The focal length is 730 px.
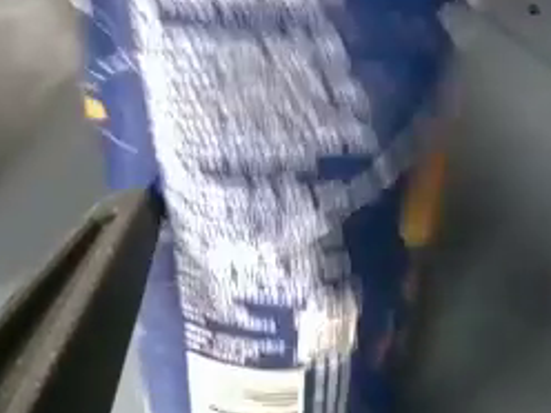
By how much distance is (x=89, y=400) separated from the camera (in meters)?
0.099

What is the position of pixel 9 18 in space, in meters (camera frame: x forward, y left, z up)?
(0.325, 0.108, 0.078)

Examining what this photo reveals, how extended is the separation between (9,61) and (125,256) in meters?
0.221

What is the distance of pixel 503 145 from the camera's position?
0.883ft

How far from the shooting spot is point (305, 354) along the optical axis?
14.4 cm

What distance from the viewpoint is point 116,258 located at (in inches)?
4.26

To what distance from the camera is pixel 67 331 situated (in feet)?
0.304

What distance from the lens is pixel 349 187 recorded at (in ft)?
0.405

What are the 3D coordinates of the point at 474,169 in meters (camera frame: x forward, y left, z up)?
(0.261, -0.074, 0.014)

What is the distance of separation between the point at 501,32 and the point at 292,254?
223 millimetres

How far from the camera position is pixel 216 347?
0.146 metres

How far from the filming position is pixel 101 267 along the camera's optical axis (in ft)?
0.341

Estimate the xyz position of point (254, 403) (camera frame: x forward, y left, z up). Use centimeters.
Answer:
(15.2, 0.4, -4.1)

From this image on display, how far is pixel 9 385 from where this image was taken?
88 mm
